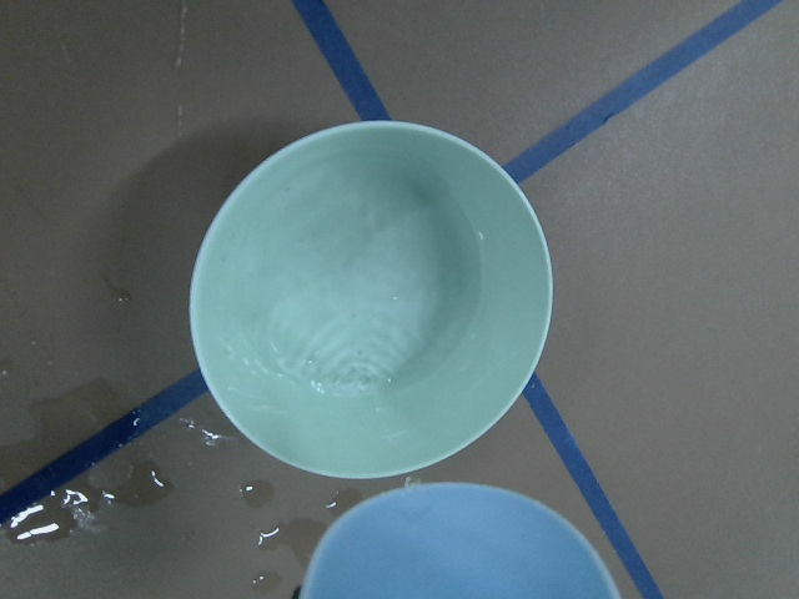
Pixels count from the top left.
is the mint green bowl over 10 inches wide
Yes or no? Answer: No.
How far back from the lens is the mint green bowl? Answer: 8.9 inches.
